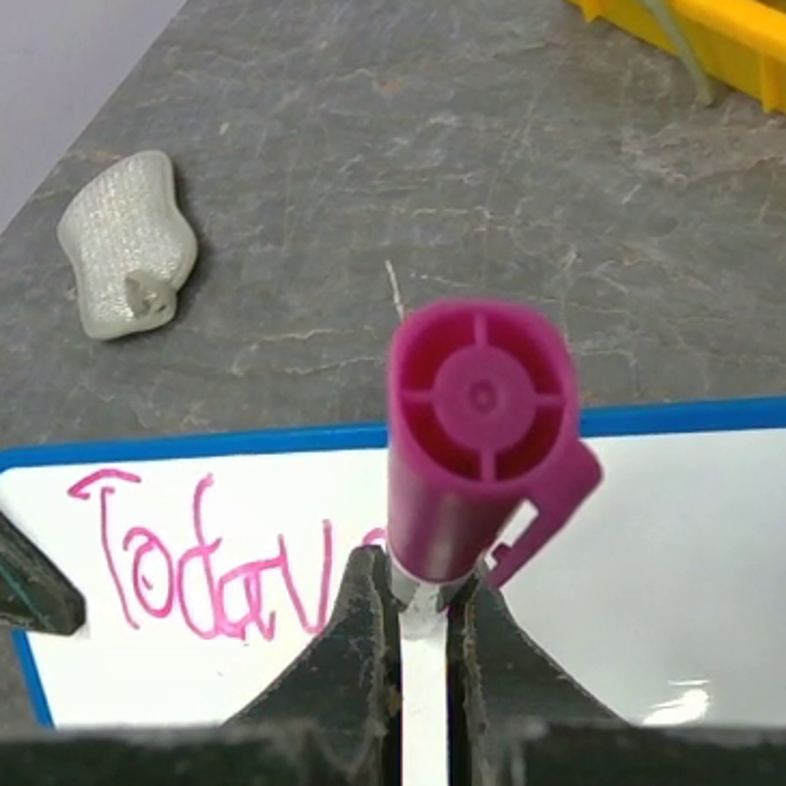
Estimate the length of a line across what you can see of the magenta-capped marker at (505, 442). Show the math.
True size: about 1.2 cm
Opposite edges: (388, 442), (580, 442)
Size in pixels = 580 - 388 = 192 px
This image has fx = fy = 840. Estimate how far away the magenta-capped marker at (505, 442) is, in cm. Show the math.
Depth = focal length * true size / size in pixels = 840 * 1.2 / 192 = 5.2 cm
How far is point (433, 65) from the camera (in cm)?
49.4
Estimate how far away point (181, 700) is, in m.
0.246
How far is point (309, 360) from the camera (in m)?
0.439
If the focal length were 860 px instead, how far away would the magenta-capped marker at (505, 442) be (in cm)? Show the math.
Depth = focal length * true size / size in pixels = 860 * 1.2 / 192 = 5.4 cm
